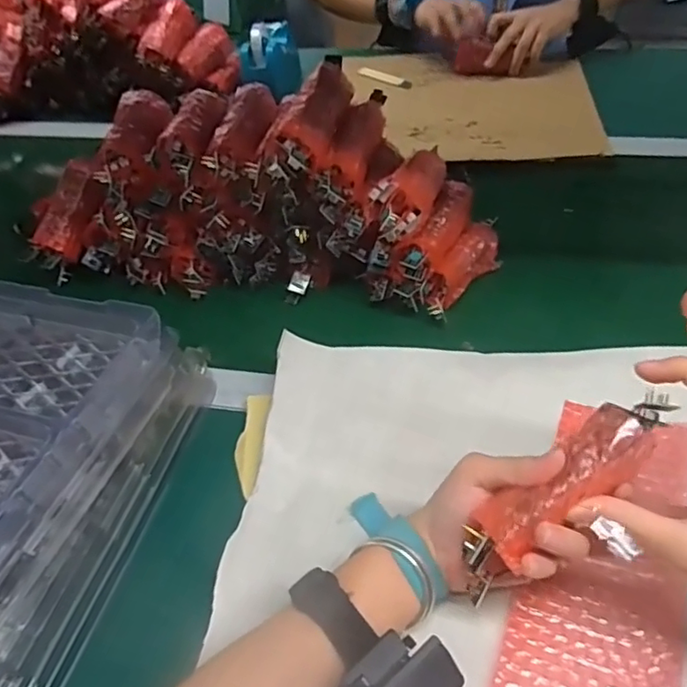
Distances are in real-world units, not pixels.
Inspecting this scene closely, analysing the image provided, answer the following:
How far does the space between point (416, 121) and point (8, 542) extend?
0.696 metres

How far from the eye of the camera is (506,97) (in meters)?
0.857

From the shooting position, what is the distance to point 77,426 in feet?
1.223

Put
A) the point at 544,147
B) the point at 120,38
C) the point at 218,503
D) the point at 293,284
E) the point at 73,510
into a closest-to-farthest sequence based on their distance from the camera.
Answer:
the point at 73,510 → the point at 218,503 → the point at 293,284 → the point at 544,147 → the point at 120,38

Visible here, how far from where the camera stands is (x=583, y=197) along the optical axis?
66.0cm

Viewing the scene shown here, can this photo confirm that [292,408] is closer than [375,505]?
No

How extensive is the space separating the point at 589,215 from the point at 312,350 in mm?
366

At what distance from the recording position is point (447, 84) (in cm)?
91.3

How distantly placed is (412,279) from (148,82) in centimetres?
55.8

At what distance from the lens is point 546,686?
1.023 feet

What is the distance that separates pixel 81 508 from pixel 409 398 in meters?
0.241

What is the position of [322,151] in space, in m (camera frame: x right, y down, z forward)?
(-0.016, -0.153, 0.495)

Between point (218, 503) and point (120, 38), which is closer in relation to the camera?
point (218, 503)

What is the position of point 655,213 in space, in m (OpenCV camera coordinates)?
(0.332, -0.137, 0.632)

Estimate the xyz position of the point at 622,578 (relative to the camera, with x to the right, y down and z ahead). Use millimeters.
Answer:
(170, 144, 352)

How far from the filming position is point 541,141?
0.748m

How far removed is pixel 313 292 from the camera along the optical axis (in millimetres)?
595

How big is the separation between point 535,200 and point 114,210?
434 millimetres

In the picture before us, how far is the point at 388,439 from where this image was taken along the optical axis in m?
0.452

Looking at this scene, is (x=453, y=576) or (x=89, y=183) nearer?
(x=453, y=576)

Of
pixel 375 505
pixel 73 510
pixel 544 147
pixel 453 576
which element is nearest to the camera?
pixel 453 576

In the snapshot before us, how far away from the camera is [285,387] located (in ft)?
1.515

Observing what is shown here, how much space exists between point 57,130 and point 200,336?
0.599 m
